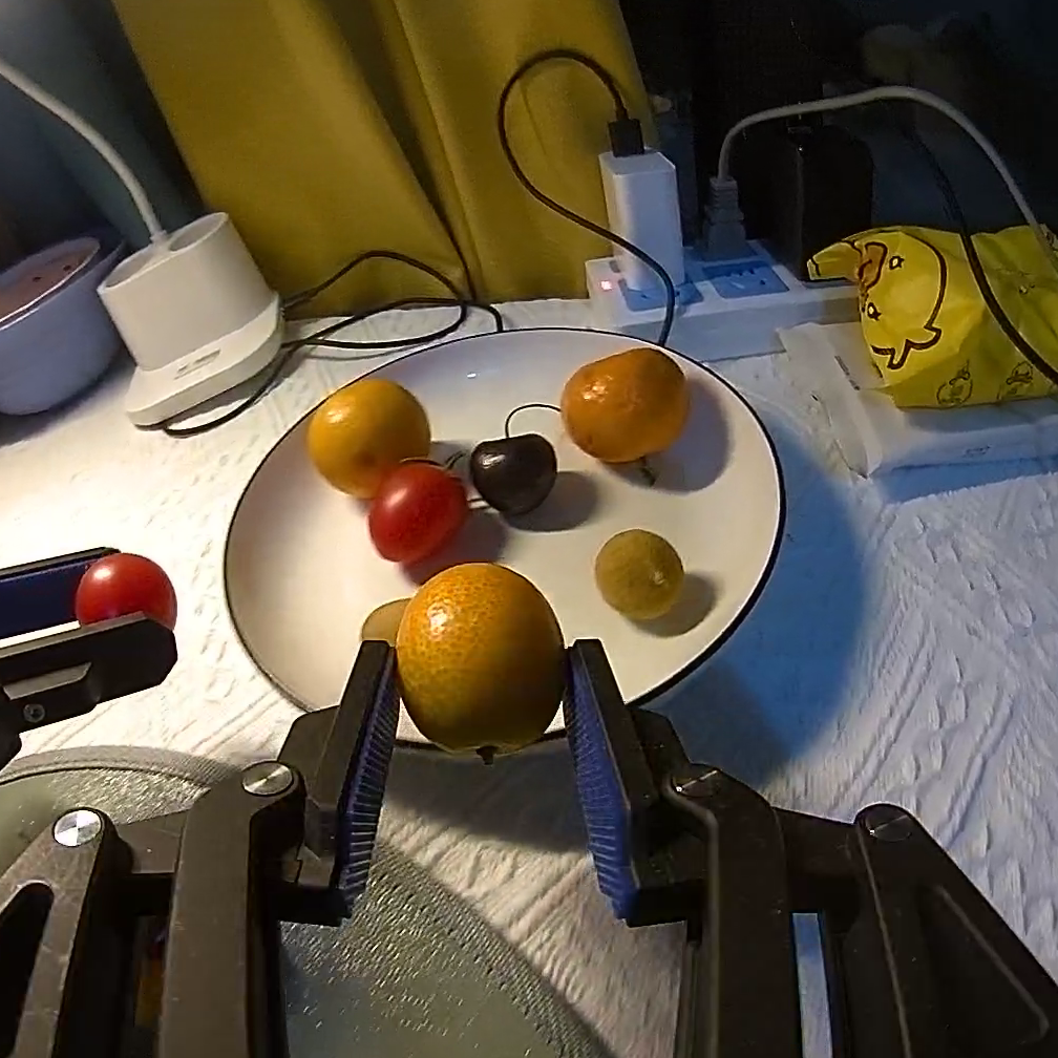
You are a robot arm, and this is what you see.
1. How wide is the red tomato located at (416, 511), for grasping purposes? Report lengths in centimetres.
2.7 cm
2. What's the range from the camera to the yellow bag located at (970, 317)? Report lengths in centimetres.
16.3 cm
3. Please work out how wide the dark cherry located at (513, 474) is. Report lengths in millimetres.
28 mm
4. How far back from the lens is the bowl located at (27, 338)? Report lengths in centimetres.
30.3 cm
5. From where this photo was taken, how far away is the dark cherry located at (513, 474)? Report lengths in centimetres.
20.4 cm
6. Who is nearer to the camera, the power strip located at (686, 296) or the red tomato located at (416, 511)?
the red tomato
